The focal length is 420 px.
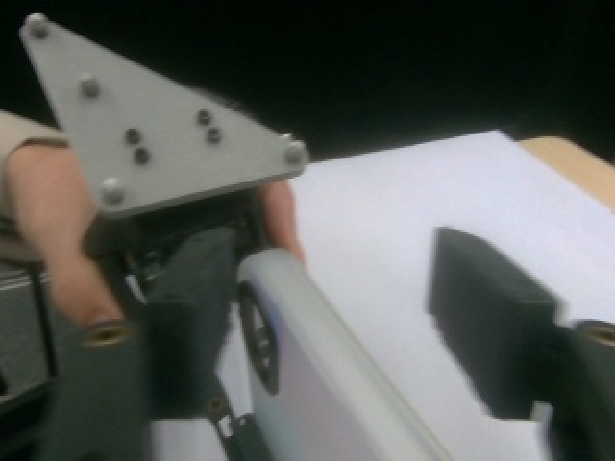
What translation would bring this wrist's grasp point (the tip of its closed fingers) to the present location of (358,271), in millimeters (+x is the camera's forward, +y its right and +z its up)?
(254, 39, -29)

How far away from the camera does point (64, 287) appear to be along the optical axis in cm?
14.3

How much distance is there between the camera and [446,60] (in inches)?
47.82

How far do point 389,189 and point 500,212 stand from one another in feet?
0.374

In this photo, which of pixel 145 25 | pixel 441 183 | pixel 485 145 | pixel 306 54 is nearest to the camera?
pixel 441 183

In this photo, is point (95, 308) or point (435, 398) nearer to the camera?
point (95, 308)

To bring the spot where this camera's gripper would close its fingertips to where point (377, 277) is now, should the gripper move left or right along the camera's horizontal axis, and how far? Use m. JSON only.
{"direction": "right", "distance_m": 0.054}

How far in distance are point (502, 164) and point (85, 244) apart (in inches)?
18.25

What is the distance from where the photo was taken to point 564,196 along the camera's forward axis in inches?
17.09

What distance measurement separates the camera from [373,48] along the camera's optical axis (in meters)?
1.100

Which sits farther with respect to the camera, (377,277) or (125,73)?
(377,277)

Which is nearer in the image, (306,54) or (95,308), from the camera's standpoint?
(95,308)

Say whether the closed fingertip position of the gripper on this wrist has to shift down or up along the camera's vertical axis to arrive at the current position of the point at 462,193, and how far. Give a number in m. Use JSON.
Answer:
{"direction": "up", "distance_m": 0.046}

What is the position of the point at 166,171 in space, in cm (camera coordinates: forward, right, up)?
(11.7, -4.0, 1.7)

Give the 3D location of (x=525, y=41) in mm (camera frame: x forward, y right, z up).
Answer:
(1269, 656, 570)

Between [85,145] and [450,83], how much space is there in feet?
4.325

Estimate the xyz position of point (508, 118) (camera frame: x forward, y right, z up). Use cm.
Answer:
(142.6, 67.8, 38.0)

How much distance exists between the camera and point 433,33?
1.151m

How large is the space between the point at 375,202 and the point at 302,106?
2.350 ft

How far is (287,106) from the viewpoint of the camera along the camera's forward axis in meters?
1.071

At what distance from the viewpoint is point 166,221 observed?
153 mm

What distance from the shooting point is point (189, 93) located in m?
0.128

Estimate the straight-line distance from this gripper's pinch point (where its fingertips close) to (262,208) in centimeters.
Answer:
6.7

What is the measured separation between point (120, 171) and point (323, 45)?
1.021 m

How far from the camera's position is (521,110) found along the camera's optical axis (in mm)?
1424

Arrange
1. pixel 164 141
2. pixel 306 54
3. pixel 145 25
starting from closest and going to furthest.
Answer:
1. pixel 164 141
2. pixel 145 25
3. pixel 306 54
